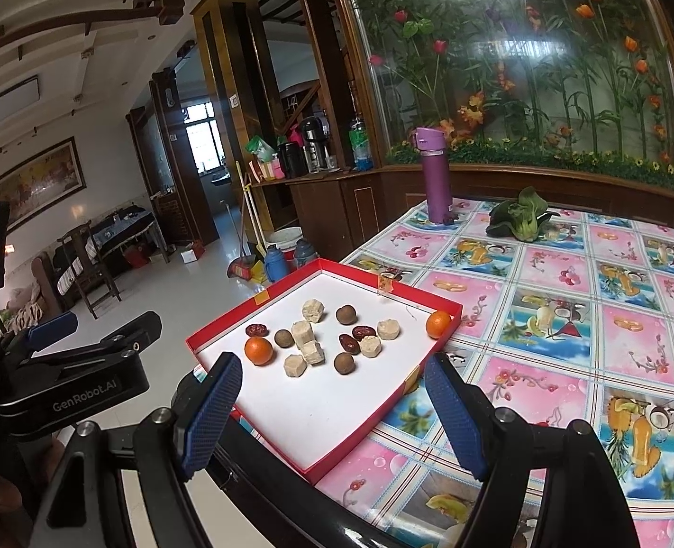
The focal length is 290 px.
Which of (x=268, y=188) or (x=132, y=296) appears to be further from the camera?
(x=132, y=296)

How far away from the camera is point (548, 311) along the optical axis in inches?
12.04

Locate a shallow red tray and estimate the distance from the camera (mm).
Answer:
[436, 301], 348 mm

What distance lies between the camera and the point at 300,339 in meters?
0.33

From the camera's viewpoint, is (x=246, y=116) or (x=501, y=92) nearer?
(x=501, y=92)

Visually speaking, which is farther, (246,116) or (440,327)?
(246,116)

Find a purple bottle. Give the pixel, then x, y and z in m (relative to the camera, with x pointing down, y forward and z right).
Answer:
[435,180], at (-0.204, 0.588, 0.214)

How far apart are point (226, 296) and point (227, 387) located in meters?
2.21

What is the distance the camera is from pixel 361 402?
261 mm

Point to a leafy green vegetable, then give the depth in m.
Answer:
(522, 215), 0.448 m

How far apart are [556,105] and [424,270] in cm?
121.7

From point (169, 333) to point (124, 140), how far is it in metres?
3.88

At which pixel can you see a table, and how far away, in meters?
(550, 289), 0.341 meters

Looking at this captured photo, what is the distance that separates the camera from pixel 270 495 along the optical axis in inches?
7.34

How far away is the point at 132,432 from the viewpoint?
6.4cm

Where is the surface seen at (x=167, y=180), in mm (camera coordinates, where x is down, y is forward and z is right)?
(-1414, 3689, -2543)

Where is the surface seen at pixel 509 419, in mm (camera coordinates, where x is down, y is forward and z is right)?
(43, 68, 51)

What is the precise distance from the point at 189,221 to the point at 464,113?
132.91 inches

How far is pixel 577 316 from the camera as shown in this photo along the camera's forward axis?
279mm

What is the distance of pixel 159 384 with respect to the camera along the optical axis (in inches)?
53.83

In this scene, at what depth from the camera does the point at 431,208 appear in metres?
0.63
